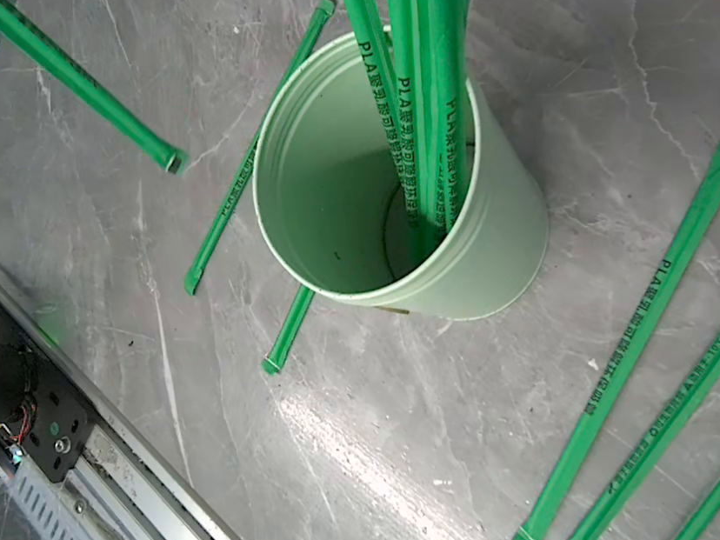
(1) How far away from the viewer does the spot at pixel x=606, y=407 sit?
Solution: 32.7 centimetres
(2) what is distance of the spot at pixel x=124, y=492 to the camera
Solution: 46.8 centimetres
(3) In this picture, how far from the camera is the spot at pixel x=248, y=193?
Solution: 45.3 centimetres
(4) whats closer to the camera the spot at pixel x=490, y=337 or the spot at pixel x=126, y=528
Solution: the spot at pixel x=490, y=337
